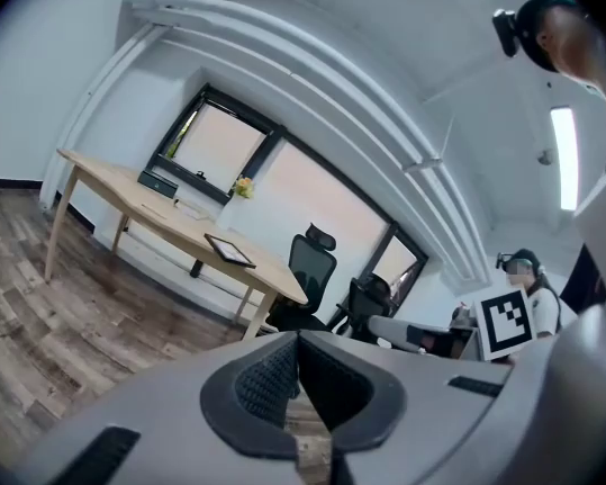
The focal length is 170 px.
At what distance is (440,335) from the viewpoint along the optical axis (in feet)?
0.432

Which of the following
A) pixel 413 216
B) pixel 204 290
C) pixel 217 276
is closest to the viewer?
pixel 204 290

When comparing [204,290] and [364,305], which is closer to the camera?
[364,305]

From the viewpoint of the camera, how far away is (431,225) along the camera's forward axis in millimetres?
1820

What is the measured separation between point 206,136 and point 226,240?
1.296 metres

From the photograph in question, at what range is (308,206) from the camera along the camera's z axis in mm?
1723

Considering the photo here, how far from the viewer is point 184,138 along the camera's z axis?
132.1 cm

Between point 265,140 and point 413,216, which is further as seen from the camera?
point 413,216

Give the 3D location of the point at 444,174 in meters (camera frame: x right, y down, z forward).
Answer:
(1.146, -0.562, 1.110)

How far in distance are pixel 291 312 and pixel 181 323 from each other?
80.6 centimetres

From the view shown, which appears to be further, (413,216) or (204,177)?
(413,216)

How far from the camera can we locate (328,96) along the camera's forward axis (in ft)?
3.473

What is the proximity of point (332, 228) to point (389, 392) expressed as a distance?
5.969 ft

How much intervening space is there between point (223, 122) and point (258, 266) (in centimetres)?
153.4

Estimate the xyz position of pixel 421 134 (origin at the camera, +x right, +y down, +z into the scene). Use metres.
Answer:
(0.834, -0.775, 0.962)

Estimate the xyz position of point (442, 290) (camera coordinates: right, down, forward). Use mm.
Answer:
(2131, 706, 2111)

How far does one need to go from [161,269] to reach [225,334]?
0.794 m

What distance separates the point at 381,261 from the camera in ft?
6.927

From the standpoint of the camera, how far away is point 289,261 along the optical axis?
128.7 centimetres

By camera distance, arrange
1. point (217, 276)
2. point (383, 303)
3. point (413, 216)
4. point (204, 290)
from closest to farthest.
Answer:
point (383, 303), point (204, 290), point (217, 276), point (413, 216)

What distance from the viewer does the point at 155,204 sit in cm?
58.0

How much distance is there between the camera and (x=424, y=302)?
6.518 ft

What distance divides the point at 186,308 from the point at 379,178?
83.01 inches
